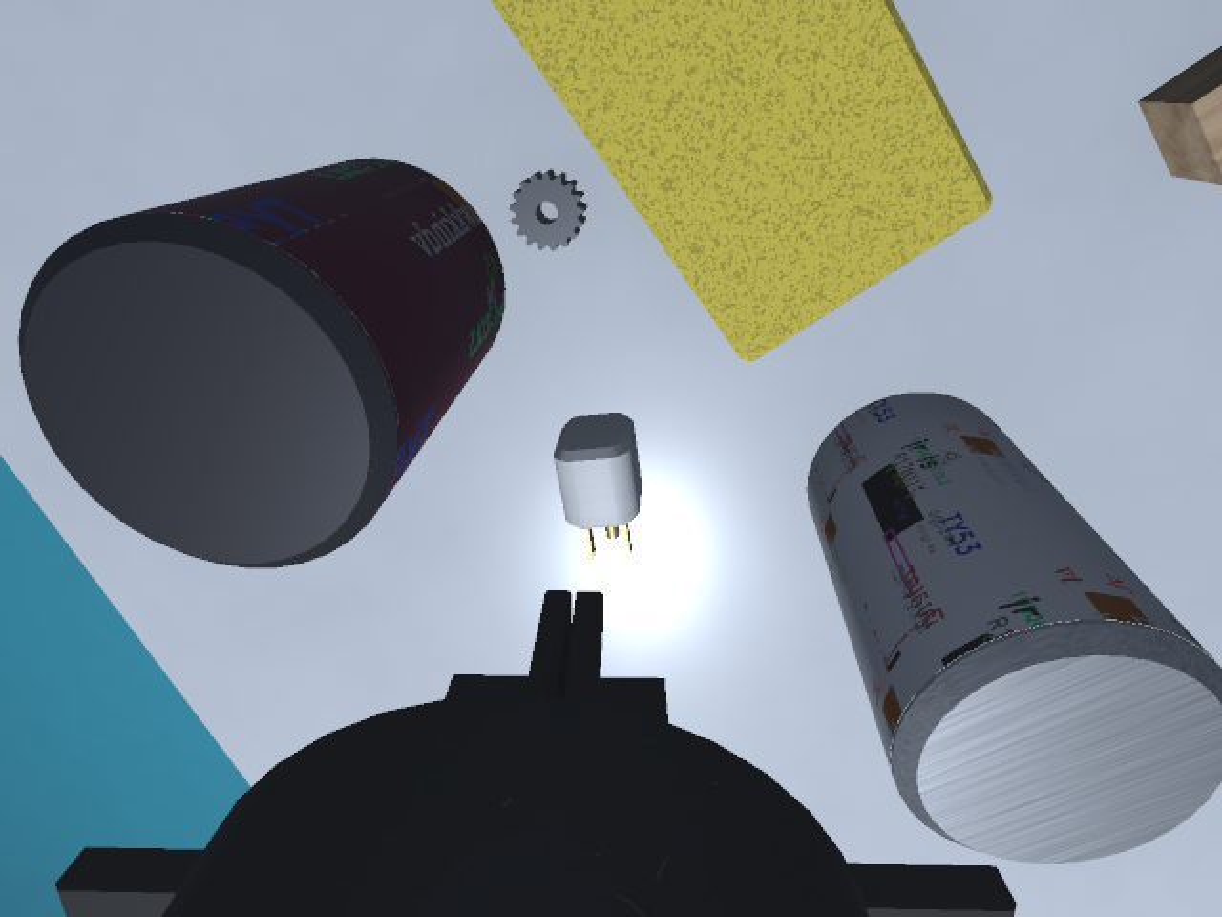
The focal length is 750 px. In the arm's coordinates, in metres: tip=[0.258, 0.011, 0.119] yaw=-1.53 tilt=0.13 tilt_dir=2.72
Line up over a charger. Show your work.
Charger: at (600, 474)
Going straight down, the gripper lands at: (606, 447)
Offset right in the image ≈ -0.001 m
Offset up in the image ≈ -0.008 m
Image right, in the arm's axes = (cos(yaw), sin(yaw)) = (cos(-1.53), sin(-1.53)) = (0.041, -0.999)
Image up, in the arm's axes = (-sin(yaw), cos(yaw)) = (0.999, 0.041)
Move = offset right × image right + offset up × image up = -0.001 × (0.041, -0.999) + (-0.008) × (0.999, 0.041) = (-0.008, 0.001) m
Target = tip + move = (0.258, 0.011) + (-0.008, 0.001) = (0.250, 0.012) m
Distance to move = √((-0.008)² + 0.001²) = 0.008 m
Lined up to begin with (within 0.02 m)? 0.008 < 0.02, so yes
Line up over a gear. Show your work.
Gear: at (537, 220)
Going straight down, the gripper lands at: (606, 447)
Offset right in the image ≈ -0.021 m
Offset up in the image ≈ 0.064 m
Image right, in the arm's axes = (cos(yaw), sin(yaw)) = (cos(-1.53), sin(-1.53)) = (0.041, -0.999)
Image up, in the arm's axes = (-sin(yaw), cos(yaw)) = (0.999, 0.041)
Move = offset right × image right + offset up × image up = -0.021 × (0.041, -0.999) + 0.064 × (0.999, 0.041) = (0.063, 0.024) m
Target = tip + move = (0.258, 0.011) + (0.063, 0.024) = (0.321, 0.035) m
Distance to move = √(0.063² + 0.024²) = 0.067 m
Lined up to begin with (within 0.02 m)? 0.067 ≥ 0.02, so no
